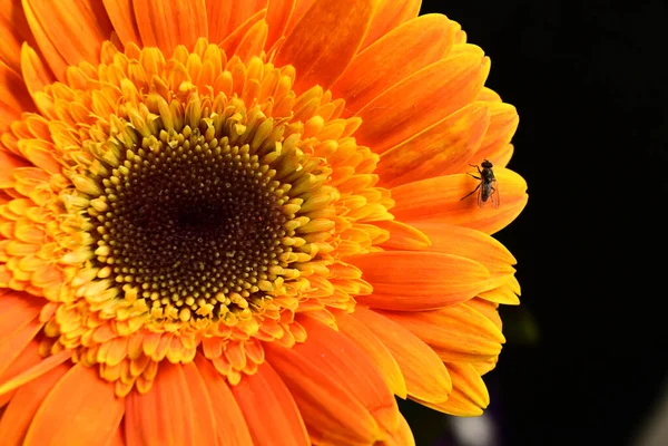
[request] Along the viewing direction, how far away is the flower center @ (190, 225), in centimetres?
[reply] 14.8 cm
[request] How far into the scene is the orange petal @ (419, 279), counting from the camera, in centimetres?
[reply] 13.3 cm
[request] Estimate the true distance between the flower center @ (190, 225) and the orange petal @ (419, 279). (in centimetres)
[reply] 3.3 cm
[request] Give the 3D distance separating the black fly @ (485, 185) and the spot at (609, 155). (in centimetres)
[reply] 6.2 cm
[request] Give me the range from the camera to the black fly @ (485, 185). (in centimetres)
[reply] 13.4 cm
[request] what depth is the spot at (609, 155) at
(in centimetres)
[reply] 18.8 cm
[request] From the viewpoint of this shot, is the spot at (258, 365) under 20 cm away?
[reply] yes
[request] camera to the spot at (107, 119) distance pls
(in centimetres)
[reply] 13.8 cm
